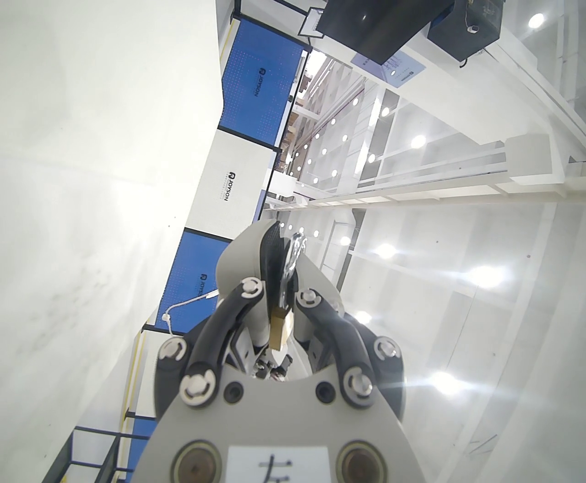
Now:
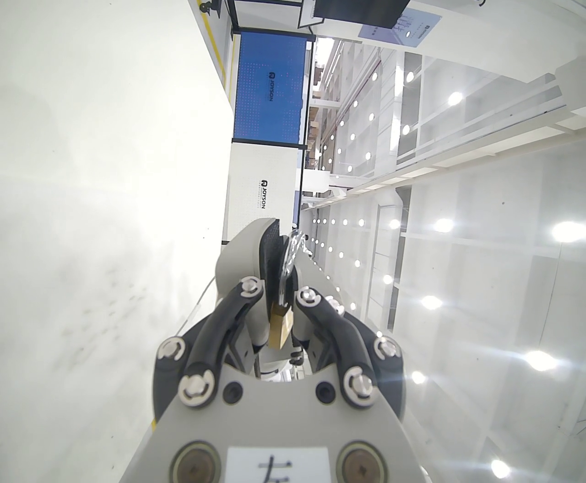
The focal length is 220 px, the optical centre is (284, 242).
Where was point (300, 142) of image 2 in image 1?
[276, 145]
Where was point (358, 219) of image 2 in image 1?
[313, 230]
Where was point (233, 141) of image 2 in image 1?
hidden
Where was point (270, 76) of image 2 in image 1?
[261, 72]
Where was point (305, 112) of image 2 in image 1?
[287, 117]
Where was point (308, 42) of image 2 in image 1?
[304, 51]
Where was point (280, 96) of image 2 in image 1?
[266, 94]
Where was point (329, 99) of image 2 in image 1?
[311, 109]
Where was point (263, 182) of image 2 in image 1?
[231, 174]
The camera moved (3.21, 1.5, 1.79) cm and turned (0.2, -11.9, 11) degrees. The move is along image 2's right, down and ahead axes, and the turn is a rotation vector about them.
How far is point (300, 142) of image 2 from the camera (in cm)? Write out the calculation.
Match in image 1: (276, 145)
Lens distortion: small
Without the rotation = (276, 145) rotated by (-0.2, 11.9, -11) degrees = (303, 144)
Disparity in x = 303 − 300 = 3 px, too small to triangulate
Depth by eye ≈ 312.0 cm
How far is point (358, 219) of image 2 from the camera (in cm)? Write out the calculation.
Match in image 1: (313, 230)
Lens distortion: small
Without the rotation = (313, 230) rotated by (-0.2, 11.9, -11) degrees = (358, 220)
Disparity in y = 220 − 219 = 1 px, too small to triangulate
Depth by eye ≈ 721.5 cm
